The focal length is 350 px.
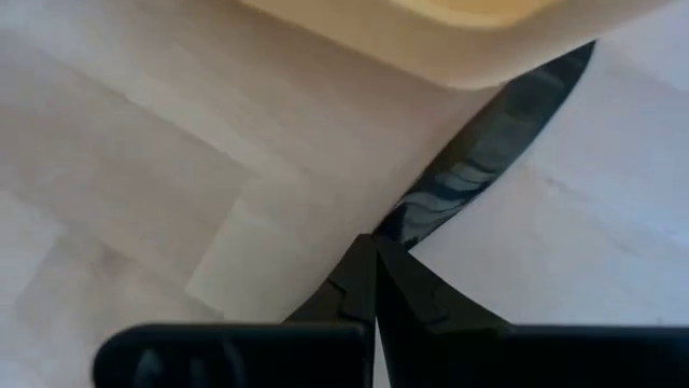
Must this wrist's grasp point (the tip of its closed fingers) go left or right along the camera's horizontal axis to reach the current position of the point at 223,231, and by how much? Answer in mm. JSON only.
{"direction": "left", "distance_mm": 51}

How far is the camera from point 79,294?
0.119m

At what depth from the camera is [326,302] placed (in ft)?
0.213

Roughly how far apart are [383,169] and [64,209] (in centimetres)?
11.2

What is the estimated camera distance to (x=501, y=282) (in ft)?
0.377

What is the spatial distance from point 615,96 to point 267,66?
12.1 centimetres

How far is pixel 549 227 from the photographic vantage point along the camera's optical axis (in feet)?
0.380

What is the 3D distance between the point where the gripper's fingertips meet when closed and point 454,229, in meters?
0.029

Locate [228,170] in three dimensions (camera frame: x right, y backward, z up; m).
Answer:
(-0.039, -0.120, 0.007)

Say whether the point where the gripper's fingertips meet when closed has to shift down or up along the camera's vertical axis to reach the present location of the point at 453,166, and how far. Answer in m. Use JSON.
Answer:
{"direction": "up", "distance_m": 0.027}

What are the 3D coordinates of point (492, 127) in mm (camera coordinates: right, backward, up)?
(51, -117, 22)

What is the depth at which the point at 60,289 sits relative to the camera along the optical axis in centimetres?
11.9

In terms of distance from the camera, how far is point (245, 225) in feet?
0.390

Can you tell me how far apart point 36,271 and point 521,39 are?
16.1 cm

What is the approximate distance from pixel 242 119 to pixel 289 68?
0.079ft

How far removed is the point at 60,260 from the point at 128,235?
0.083ft

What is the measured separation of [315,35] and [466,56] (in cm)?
6.0

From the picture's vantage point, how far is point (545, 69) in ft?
0.386

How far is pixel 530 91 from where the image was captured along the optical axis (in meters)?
0.118

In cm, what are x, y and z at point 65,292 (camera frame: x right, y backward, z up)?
(-9.6, -11.9, -3.5)

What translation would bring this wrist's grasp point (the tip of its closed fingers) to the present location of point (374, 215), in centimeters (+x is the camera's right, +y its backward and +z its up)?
(0.0, -0.9, 1.1)

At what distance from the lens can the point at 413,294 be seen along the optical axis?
0.069 metres
